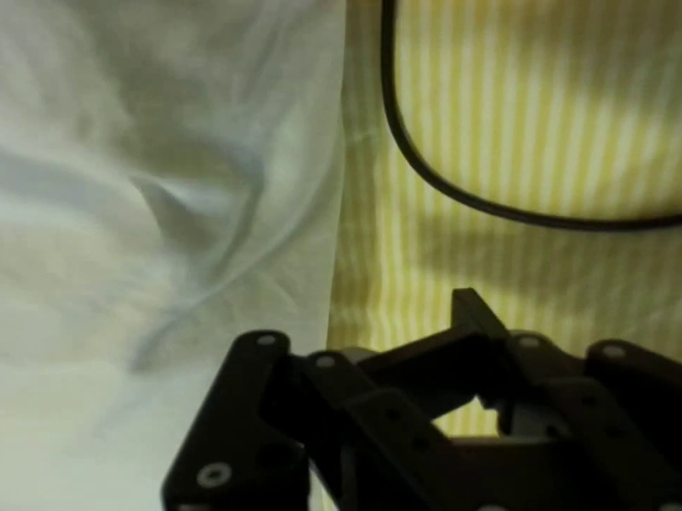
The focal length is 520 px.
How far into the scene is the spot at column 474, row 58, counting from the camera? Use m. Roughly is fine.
~0.18 m
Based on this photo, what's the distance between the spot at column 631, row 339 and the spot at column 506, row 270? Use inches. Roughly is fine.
~2 in
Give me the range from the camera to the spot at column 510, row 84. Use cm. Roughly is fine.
~18 cm
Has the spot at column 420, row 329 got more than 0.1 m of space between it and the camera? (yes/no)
Yes
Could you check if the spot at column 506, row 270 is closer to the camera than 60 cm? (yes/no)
Yes
